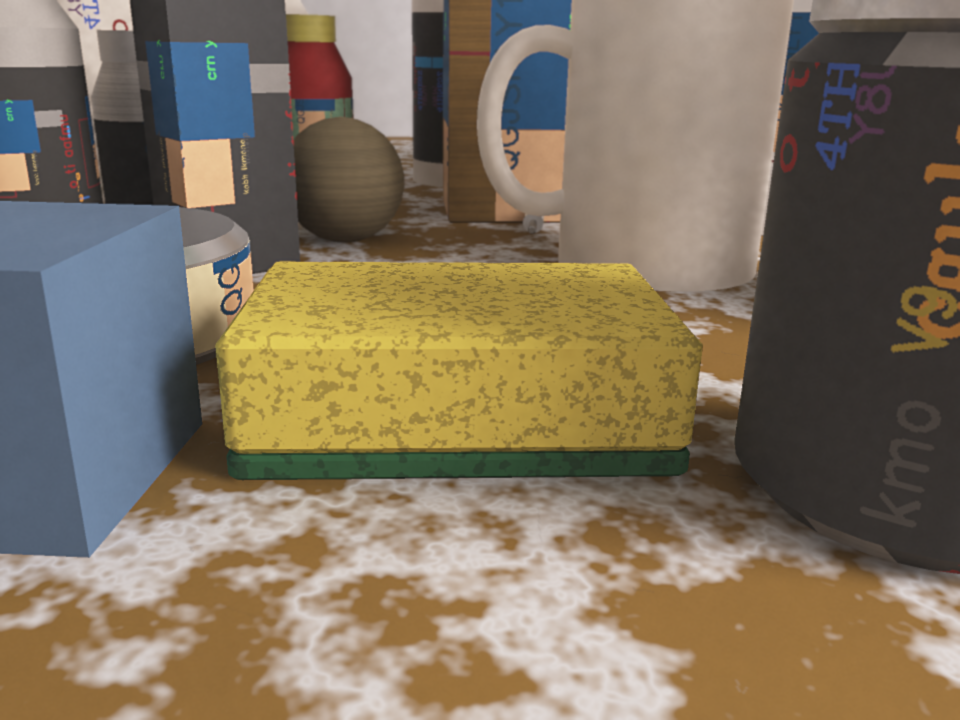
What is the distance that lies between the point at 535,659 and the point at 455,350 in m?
0.07

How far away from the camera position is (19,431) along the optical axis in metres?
0.15

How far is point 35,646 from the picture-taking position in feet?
0.43

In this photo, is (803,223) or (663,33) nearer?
(803,223)

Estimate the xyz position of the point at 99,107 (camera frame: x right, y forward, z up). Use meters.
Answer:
(-0.167, 0.369, 0.111)

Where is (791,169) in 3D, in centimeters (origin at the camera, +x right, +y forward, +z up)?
(5.8, 15.6, 3.5)

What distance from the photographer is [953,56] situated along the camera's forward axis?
0.13 m

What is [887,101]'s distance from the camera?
0.13 m

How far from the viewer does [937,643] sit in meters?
0.14

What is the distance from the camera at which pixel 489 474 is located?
0.605 feet

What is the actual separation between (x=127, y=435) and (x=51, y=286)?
40 mm

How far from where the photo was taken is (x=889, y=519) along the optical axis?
0.15 m

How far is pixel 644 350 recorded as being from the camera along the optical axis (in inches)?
6.92

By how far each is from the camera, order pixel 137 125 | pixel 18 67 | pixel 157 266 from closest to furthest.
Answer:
pixel 157 266
pixel 18 67
pixel 137 125

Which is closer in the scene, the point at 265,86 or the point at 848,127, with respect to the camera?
the point at 848,127

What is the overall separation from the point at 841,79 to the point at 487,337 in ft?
0.26

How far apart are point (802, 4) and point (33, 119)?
13.02 inches
